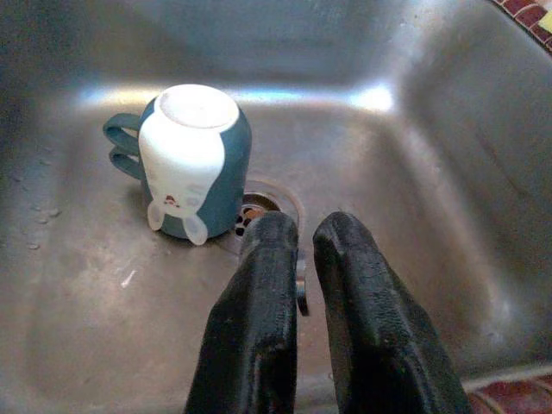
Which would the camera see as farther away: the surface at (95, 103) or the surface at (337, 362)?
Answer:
surface at (95, 103)
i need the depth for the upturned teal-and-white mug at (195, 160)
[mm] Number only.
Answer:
217
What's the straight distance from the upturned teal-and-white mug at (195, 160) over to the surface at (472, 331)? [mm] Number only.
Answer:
250
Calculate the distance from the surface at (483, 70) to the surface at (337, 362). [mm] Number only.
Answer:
310
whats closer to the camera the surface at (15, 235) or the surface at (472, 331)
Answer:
surface at (15, 235)
